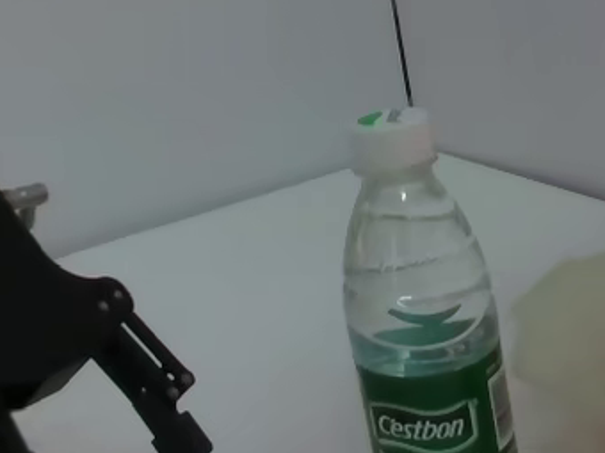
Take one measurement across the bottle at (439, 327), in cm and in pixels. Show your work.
Physical size ≈ 5.9 cm
Endpoints: (351, 343), (497, 317)
Size in the image = sqrt((497 - 351)^2 + (343 - 317)^2) = 148 px
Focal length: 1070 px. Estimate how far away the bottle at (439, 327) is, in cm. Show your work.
Depth = focal length * physical size / size in the image = 1070 * 5.9 / 148 = 42.7 cm
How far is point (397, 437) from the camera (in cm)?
42.8
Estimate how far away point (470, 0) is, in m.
0.91
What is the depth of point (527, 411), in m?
0.54
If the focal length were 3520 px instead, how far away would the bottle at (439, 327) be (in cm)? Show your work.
Depth = focal length * physical size / size in the image = 3520 * 5.9 / 148 = 140.3 cm
